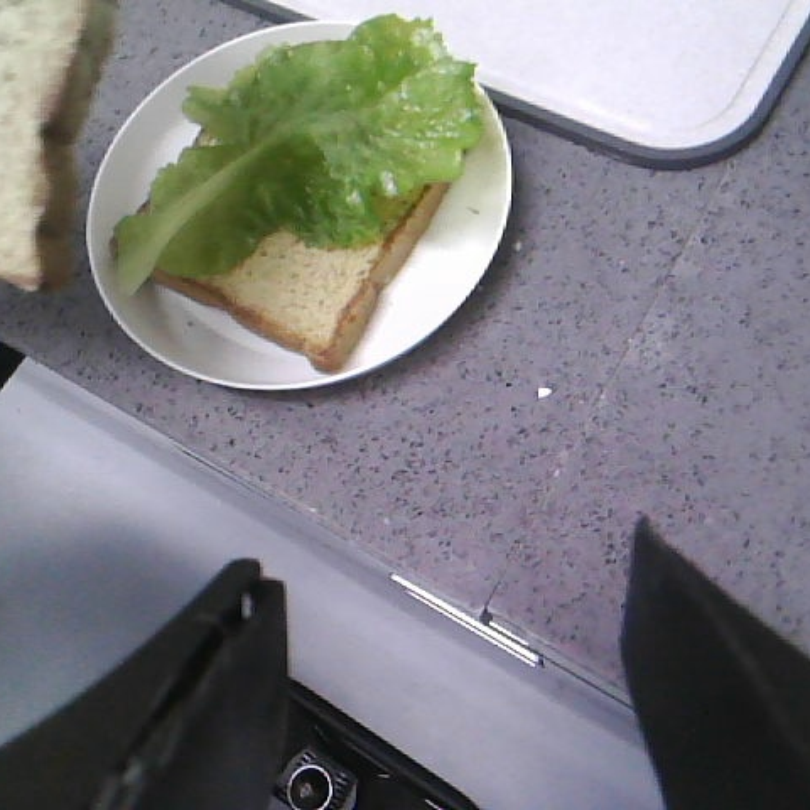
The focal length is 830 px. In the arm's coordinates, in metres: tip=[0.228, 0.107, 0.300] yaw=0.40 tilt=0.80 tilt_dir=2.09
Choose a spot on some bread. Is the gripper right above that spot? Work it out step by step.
Bread: at (309, 299)
Spot straight below the gripper: (557, 756)
Offset right in the picture ≈ -0.075 m
Offset up in the picture ≈ 0.151 m
Picture right, in the arm's axes = (cos(yaw), sin(yaw)) = (cos(0.40), sin(0.40)) = (0.921, 0.389)
Picture up, in the arm's axes = (-sin(yaw), cos(yaw)) = (-0.389, 0.921)
Move = offset right · picture right + offset up · picture up = -0.075 · (0.921, 0.389) + 0.151 · (-0.389, 0.921) = (-0.128, 0.110) m
Goal = tip + move = (0.228, 0.107) + (-0.128, 0.110) = (0.100, 0.217) m
Distance to move = √((-0.128)² + 0.110²) = 0.169 m
Lined up (within 0.02 m)? 0.169 ≥ 0.02, so no
